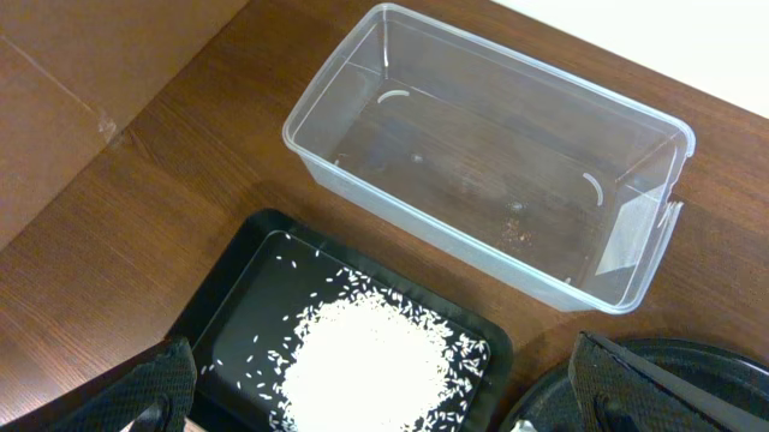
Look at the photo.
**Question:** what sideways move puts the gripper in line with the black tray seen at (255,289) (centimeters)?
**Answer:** 13 cm left

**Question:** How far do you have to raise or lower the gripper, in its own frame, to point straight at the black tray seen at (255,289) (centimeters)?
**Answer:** 16 cm down

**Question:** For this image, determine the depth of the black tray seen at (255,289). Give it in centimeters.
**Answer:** 39 cm

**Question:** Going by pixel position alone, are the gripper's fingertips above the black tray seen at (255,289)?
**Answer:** no

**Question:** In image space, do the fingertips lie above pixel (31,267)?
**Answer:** no

